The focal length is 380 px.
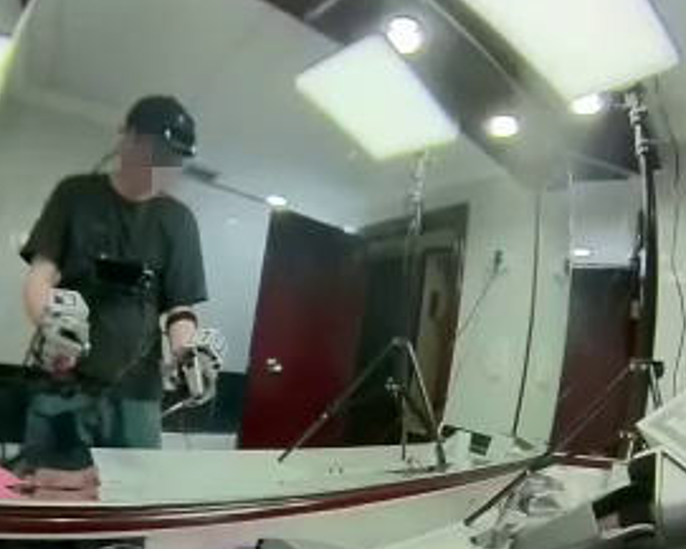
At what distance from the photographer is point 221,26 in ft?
3.941

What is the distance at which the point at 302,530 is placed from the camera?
484 mm

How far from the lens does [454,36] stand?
98.1 centimetres

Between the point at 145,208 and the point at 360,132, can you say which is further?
the point at 360,132

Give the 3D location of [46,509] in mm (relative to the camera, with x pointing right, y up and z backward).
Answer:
(-305, -241, -273)

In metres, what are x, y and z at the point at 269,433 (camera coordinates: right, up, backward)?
(-0.380, -0.863, -1.922)

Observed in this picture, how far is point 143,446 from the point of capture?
89.3cm

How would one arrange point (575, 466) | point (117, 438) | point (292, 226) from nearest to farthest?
point (117, 438), point (575, 466), point (292, 226)

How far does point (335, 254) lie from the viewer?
2370 mm

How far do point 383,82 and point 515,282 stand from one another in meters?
1.065

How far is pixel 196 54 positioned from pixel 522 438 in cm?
195.7

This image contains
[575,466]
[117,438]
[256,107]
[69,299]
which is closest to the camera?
[69,299]

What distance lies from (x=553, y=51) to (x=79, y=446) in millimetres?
1477

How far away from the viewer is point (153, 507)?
35.4 cm

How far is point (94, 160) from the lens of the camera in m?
1.577

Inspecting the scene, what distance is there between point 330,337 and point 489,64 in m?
1.627

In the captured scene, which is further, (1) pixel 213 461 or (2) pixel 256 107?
(2) pixel 256 107

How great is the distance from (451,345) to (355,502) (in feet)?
4.517

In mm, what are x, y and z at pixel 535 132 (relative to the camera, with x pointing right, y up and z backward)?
(668, 498, -1311)

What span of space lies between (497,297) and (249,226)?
1.331 meters

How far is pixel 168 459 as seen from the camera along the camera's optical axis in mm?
853

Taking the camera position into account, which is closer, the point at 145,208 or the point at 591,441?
the point at 145,208

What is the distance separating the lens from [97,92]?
1486mm
